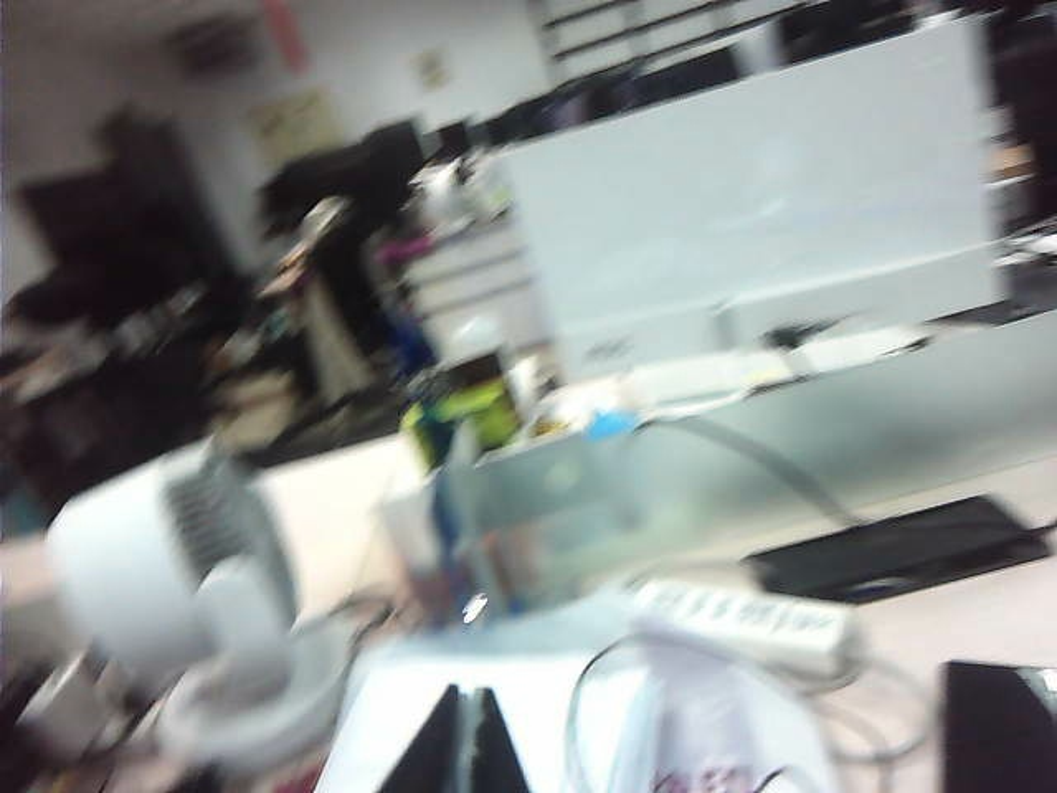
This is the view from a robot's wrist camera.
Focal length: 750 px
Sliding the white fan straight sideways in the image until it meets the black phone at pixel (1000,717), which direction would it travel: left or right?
right
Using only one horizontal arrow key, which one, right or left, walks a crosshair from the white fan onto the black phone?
right
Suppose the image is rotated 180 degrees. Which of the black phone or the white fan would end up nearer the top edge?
the black phone
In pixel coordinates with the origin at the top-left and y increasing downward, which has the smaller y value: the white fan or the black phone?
the white fan
